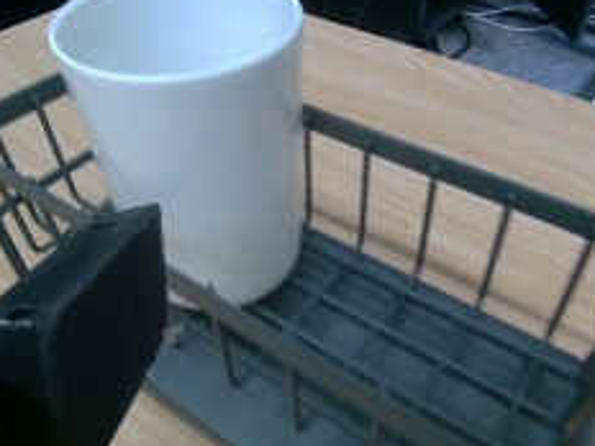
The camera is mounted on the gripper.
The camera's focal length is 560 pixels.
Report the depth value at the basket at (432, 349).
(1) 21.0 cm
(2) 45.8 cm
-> (1)
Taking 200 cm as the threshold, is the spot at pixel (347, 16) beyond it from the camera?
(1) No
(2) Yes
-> (1)
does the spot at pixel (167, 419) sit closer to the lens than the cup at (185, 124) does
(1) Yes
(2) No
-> (2)
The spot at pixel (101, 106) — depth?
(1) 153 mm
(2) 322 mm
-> (1)
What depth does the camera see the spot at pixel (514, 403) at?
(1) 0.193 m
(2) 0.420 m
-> (1)
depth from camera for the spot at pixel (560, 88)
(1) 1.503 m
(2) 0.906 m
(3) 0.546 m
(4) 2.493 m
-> (1)
